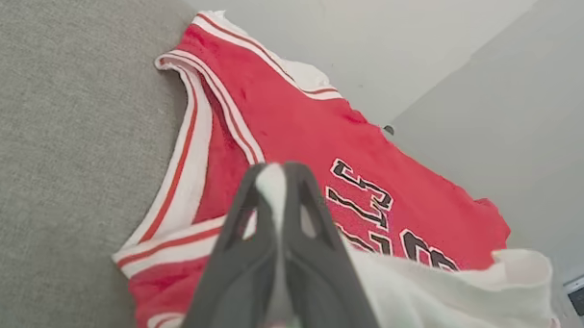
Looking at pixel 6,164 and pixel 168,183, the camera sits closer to pixel 6,164.
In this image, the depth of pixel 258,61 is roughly 37.1 centimeters.
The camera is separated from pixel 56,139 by 21.6 centimeters.
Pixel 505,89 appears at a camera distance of 77.6 centimeters.
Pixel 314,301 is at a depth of 7.2 centimeters.
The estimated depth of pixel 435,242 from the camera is 40.4 centimeters.
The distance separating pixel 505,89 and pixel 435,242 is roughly 47.9 centimeters.
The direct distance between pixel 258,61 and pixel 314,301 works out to 31.7 centimeters.
